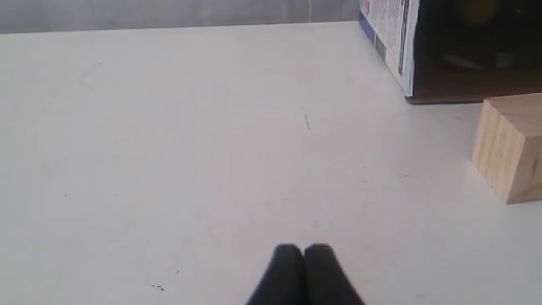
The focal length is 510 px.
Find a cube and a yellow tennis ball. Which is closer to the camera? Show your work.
Cube: pixel (534, 147), depth ≈ 35.9 cm
Yellow tennis ball: pixel (476, 3), depth ≈ 45.2 cm
Comparison: 35.9 < 45.2
Answer: cube
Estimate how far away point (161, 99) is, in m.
0.509
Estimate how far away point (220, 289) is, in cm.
30.8
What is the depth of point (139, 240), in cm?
34.1
